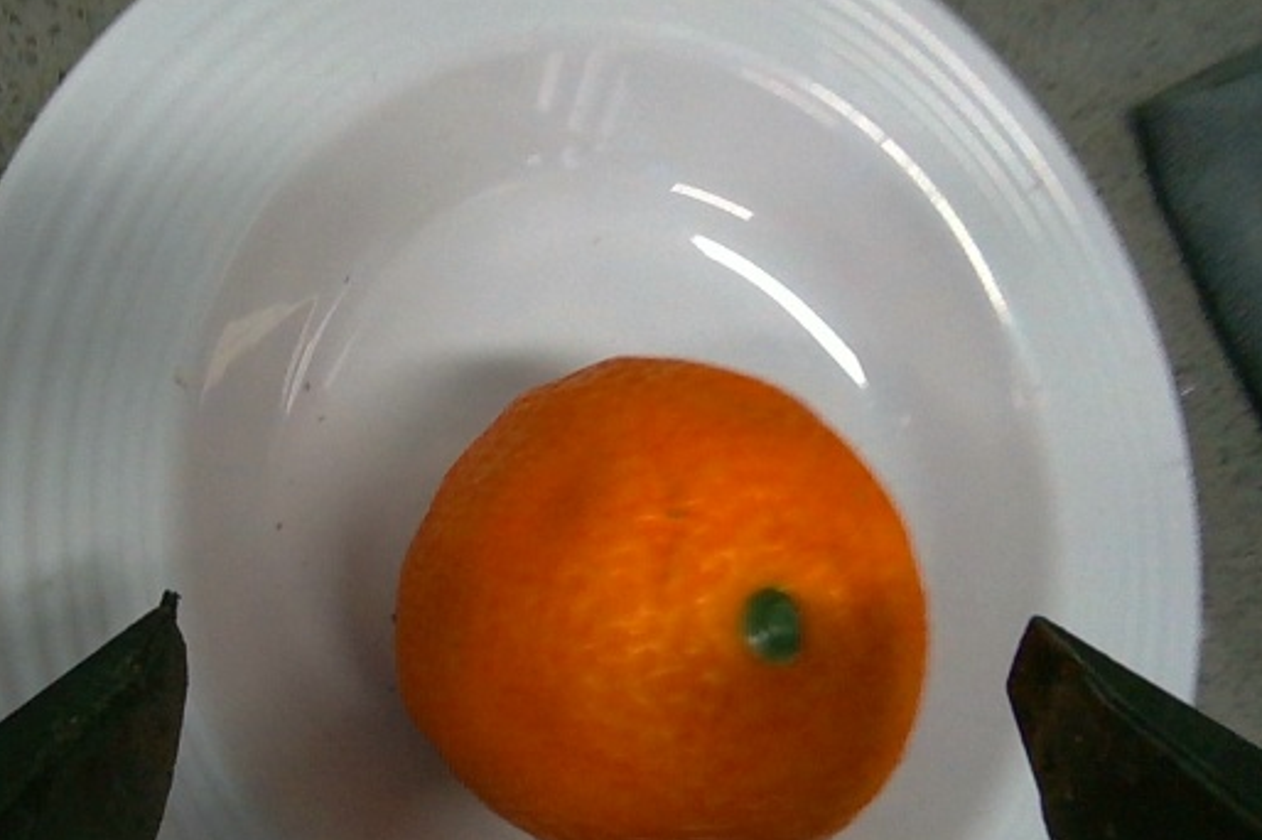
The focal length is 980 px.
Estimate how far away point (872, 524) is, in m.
0.119
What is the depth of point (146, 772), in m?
0.091
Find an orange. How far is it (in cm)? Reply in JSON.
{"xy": [659, 610], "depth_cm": 10.9}
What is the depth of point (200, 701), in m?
0.129
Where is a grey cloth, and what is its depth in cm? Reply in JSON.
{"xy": [1211, 131], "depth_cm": 23.6}
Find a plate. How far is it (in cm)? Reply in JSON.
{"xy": [445, 138], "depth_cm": 16.3}
